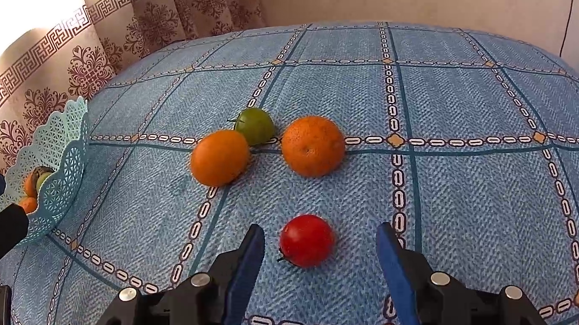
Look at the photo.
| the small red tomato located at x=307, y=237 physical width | 2.7 cm |
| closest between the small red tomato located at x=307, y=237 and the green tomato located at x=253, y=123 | the small red tomato |
